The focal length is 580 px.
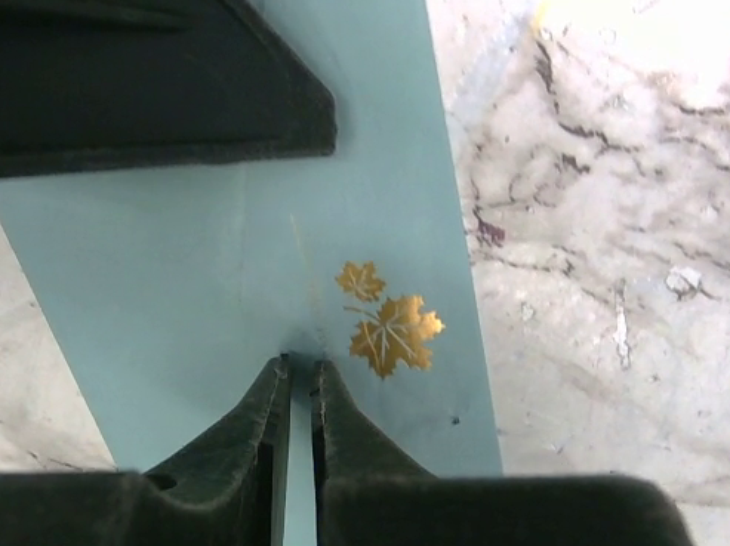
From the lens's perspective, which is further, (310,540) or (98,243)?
(310,540)

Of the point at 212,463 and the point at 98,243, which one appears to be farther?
the point at 98,243

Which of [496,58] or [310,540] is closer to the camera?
[496,58]

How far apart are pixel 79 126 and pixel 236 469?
5.9 centimetres

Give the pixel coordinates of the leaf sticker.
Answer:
(388,326)

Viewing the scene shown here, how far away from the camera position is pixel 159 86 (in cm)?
9.9

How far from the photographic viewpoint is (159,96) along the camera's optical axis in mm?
99

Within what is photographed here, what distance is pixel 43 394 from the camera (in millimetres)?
160

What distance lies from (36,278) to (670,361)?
16.1 centimetres

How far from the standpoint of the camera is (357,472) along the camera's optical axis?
0.079m

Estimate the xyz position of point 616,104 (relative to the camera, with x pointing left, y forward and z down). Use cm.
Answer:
(-5.2, 12.5, -3.5)

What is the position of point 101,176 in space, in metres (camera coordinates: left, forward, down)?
(0.062, 0.134, -0.023)

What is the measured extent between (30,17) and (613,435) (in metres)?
0.157

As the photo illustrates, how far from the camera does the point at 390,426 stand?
0.154m

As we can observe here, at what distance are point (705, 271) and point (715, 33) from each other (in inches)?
1.99

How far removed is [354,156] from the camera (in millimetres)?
129

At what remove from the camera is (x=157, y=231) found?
0.138m

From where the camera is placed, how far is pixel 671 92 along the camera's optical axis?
123 mm
